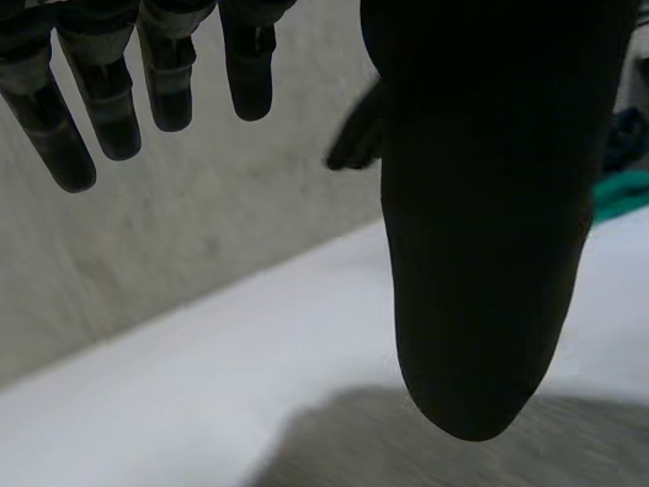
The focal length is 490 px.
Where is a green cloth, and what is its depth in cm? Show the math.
Pixel: (626, 191)
Edge pixels: (618, 173), (630, 211)
Span in pixels = √((630 - 618)² + (211 - 173)²) = 40 px
True span ≈ 4.5 cm
Distance = focal length × true span / span in pixels = 490 × 4.5 / 40 = 55.1 cm
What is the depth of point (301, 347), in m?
0.475
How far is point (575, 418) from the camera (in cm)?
27.0
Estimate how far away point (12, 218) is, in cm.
61.8
